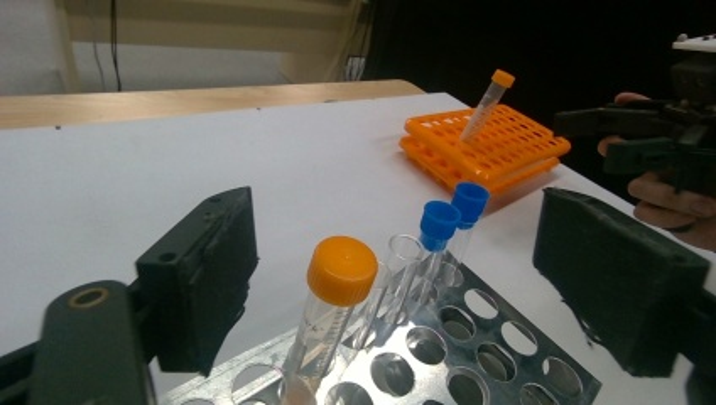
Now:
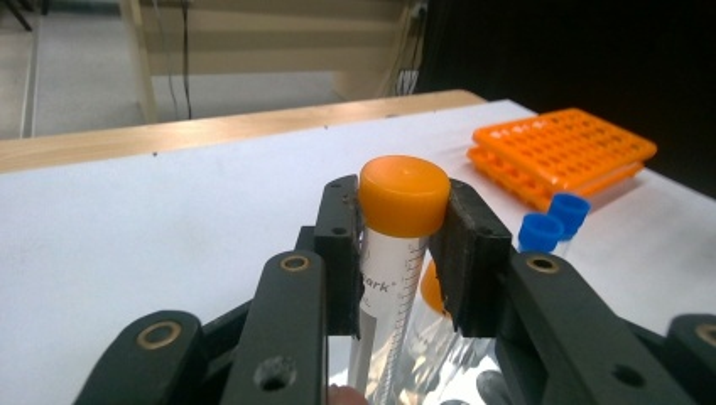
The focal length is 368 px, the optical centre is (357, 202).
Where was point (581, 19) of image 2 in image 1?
[518, 20]
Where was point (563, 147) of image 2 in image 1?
[488, 140]
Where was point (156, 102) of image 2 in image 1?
[78, 70]
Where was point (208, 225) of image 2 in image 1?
[117, 207]
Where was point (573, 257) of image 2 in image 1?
[490, 244]
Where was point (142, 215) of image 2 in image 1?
[37, 194]
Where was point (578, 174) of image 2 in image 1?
[500, 166]
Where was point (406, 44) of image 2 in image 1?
[355, 31]
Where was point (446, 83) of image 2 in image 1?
[393, 72]
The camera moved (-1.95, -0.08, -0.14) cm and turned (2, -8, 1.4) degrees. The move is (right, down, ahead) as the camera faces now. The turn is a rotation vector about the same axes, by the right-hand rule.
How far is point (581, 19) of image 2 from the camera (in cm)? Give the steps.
Match in image 1: (518, 20)
Lens distortion: small
Without the rotation = (518, 20) rotated by (-2, 8, -1.4) degrees = (575, 18)
Parallax in x = 575 - 581 = -6 px, too small to triangulate
Depth ≈ 106.6 cm
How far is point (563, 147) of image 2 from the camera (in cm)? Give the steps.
Match in image 1: (488, 140)
Lens distortion: small
Without the rotation = (488, 140) rotated by (-2, 8, -1.4) degrees = (547, 146)
Parallax in x = 547 - 563 = -16 px
Pixels from centre = 547 - 357 = 190 px
Depth = (focal length · move right - pixels from centre · move ahead) / parallax = (368 · (-1.95) - 190 · (-0.14)) / (-16) = (-717.6 - (-26.6)) / (-16) = -691 / (-16) = 43.2 cm
